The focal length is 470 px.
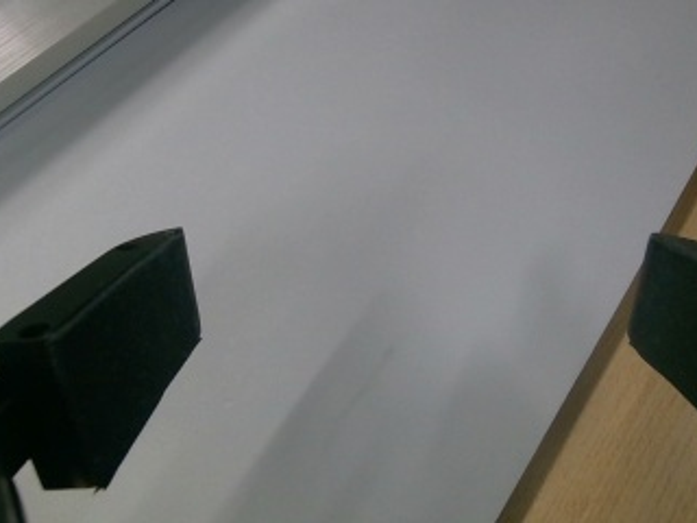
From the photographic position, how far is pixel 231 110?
19.9 centimetres

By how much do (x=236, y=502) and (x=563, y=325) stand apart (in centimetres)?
9.8

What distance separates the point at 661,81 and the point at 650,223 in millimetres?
64

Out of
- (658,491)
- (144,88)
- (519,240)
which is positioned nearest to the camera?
(658,491)

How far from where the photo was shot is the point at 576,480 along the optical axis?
0.391ft

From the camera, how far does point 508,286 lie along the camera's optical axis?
13.6 centimetres

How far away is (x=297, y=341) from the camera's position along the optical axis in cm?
14.0

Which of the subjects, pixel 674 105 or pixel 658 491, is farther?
pixel 674 105

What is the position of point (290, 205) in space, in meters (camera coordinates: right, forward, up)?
(-0.020, 0.167, 0.019)

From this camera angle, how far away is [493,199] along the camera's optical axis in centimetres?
15.2

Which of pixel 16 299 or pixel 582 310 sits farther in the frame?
pixel 16 299

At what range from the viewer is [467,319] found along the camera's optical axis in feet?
0.438

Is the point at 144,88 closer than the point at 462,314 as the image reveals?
No

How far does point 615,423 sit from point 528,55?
140 mm

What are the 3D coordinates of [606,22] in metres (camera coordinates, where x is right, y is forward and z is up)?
(0.105, 0.184, 0.097)

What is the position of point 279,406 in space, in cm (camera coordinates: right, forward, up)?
(-1.9, 13.1, -4.0)

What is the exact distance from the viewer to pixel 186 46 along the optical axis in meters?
0.229

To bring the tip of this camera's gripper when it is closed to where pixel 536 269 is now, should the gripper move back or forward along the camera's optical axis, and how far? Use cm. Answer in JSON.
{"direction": "forward", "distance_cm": 2.6}

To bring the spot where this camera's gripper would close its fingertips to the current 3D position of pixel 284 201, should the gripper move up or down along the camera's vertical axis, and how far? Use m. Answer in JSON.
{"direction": "up", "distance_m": 0.023}

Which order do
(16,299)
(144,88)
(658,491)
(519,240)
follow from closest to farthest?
(658,491), (519,240), (16,299), (144,88)

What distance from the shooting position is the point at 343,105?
18.9 centimetres

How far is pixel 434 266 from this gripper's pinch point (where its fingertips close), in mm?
35

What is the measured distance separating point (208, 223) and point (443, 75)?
0.108 metres

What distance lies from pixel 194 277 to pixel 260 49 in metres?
0.118

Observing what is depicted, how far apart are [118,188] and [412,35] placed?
0.136 meters

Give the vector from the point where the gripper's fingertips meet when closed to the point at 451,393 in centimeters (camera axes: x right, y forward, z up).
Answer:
(1.0, 1.3, -3.3)

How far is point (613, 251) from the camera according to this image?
0.135m
